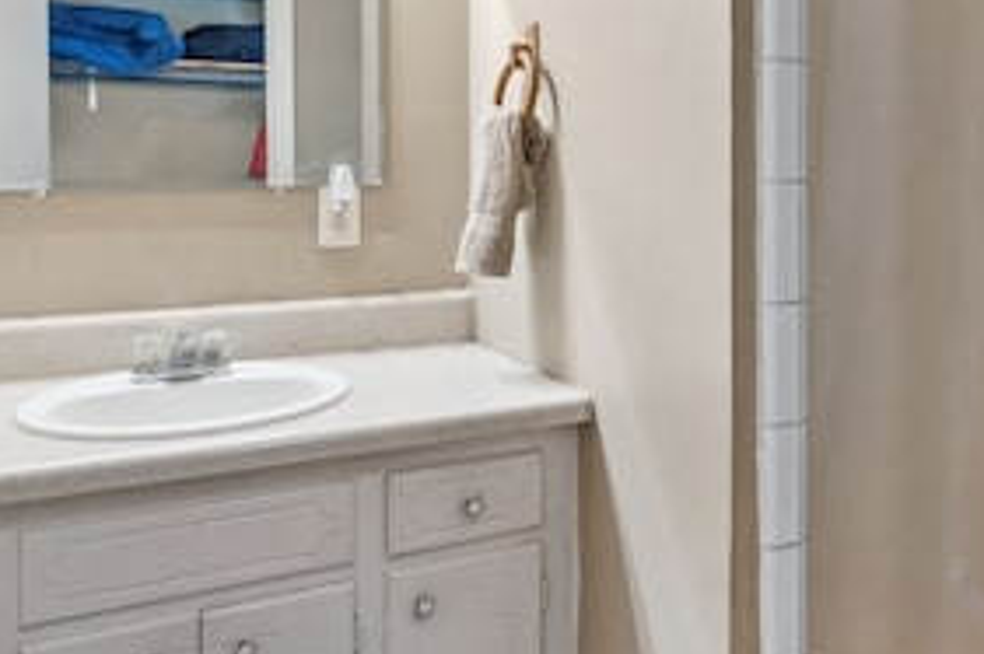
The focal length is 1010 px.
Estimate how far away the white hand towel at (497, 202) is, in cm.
177.7
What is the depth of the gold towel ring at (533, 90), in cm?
182.5
